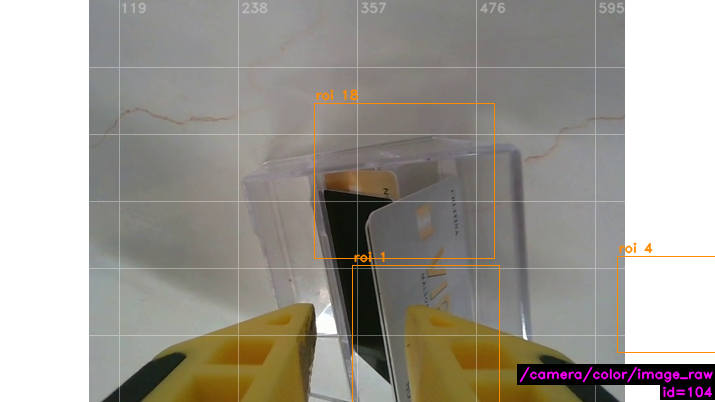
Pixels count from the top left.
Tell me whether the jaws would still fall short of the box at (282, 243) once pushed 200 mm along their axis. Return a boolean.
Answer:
false
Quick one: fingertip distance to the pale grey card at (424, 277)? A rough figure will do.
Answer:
38 mm
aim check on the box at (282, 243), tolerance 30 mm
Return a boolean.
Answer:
false
